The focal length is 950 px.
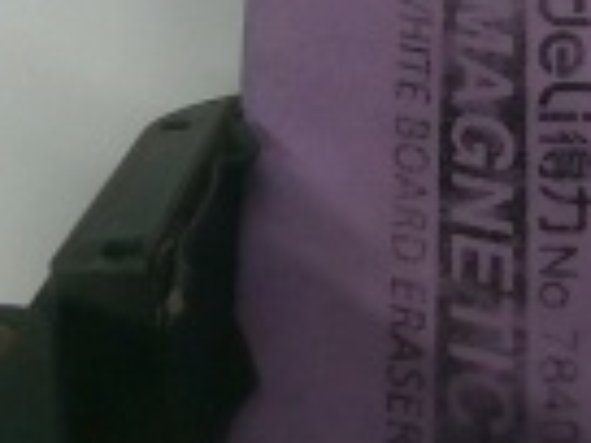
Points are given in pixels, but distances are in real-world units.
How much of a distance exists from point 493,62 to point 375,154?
0.013 metres

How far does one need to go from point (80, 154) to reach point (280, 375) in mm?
55

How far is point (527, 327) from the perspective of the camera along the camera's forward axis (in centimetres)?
8.0

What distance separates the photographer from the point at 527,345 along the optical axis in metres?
0.080

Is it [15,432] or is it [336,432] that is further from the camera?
[336,432]

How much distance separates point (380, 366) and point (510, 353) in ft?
0.037

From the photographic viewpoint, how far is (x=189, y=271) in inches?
2.91

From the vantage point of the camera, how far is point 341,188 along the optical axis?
0.277ft

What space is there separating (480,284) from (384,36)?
2.4 cm

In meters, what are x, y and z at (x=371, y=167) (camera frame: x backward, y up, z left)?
(-0.084, 0.005, -0.007)

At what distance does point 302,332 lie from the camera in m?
0.084

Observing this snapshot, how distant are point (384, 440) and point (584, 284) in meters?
0.021

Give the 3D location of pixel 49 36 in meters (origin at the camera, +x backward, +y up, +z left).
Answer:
(-0.129, 0.025, 0.033)

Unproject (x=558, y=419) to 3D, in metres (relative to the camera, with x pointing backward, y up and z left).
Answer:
(-0.079, -0.016, -0.022)

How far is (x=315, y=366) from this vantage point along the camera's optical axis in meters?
0.083

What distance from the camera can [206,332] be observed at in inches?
3.07

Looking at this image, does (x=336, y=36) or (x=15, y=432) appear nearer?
(x=15, y=432)

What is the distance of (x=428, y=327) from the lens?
3.22 inches

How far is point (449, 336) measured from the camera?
0.081 meters
